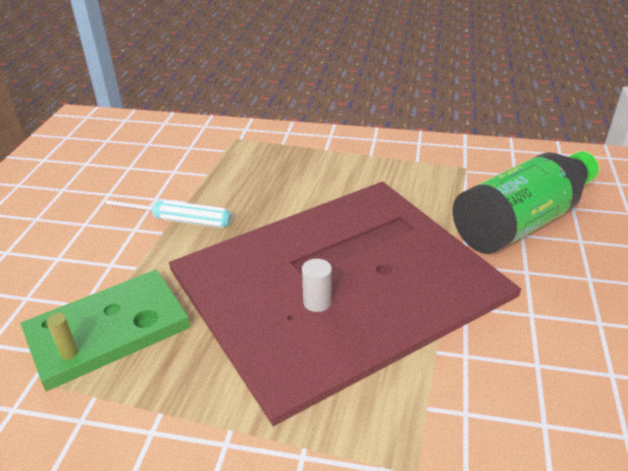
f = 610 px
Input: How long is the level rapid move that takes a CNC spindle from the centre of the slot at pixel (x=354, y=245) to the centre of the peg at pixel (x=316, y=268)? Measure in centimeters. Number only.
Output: 7
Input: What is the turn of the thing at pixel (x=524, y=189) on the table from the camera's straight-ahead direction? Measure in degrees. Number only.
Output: 55
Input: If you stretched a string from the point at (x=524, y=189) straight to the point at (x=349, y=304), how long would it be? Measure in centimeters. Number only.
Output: 17
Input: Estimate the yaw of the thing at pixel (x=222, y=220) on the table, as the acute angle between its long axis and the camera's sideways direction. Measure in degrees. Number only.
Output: 14
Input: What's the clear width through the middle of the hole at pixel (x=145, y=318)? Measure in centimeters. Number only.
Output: 2
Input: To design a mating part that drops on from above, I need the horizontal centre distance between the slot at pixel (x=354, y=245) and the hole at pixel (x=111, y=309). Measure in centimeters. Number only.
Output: 20
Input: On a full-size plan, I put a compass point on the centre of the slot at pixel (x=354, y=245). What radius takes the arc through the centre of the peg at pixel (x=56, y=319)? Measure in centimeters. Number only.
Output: 23
